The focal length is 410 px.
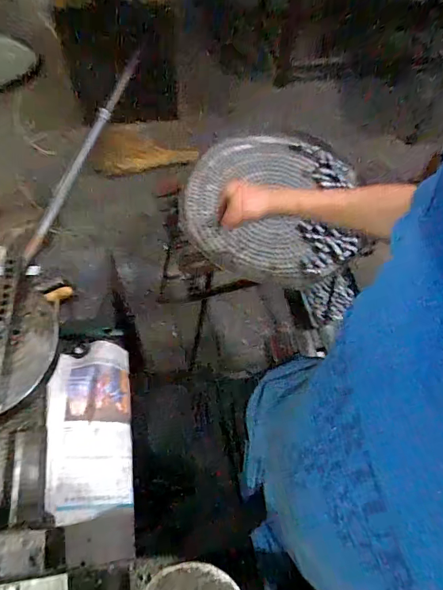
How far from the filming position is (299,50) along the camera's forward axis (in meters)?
0.84

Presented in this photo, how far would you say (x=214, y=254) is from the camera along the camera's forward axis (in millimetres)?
793

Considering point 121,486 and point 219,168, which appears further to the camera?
point 219,168

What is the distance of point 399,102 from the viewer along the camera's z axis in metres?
0.90

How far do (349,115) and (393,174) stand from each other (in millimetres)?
172

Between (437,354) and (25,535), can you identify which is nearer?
(25,535)

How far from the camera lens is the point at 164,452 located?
651 mm

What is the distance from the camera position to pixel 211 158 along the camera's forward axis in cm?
88.1

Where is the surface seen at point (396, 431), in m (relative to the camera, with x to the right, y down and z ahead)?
(0.218, 0.170, 0.511)

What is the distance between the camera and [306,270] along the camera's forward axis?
0.79 m

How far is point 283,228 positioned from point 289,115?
0.30 metres

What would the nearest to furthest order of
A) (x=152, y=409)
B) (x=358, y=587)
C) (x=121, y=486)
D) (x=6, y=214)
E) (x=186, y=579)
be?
(x=186, y=579), (x=358, y=587), (x=121, y=486), (x=152, y=409), (x=6, y=214)

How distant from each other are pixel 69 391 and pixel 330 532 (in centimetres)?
38.0

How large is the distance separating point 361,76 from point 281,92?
174mm

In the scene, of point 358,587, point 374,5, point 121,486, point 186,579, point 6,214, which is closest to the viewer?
point 186,579

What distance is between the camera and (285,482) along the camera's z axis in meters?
0.53

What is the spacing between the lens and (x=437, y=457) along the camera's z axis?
47.8 centimetres

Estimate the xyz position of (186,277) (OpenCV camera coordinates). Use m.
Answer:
(-0.067, -0.033, 0.789)

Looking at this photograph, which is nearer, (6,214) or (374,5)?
(374,5)

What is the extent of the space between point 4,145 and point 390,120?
4.040ft

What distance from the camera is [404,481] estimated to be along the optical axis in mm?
488

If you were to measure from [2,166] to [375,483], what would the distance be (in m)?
1.52

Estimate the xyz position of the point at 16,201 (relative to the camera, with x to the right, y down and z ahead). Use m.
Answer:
(-0.793, -0.361, 1.589)
